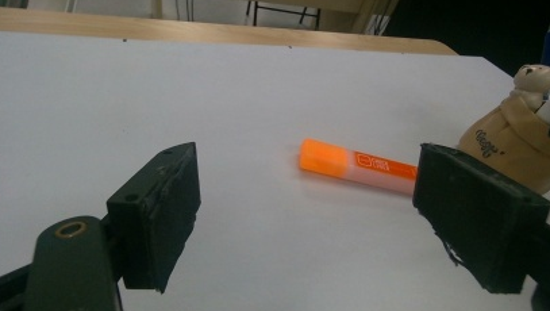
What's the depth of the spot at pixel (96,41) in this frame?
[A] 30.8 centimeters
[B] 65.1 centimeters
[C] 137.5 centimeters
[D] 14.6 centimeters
A

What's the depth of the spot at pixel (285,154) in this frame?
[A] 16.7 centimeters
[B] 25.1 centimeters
B

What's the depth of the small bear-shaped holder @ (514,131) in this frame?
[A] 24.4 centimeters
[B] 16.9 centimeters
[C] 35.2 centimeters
A

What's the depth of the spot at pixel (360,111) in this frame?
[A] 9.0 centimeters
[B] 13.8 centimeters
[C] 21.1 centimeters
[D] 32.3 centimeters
D

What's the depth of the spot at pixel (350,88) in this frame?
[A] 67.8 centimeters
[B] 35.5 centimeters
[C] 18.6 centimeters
B

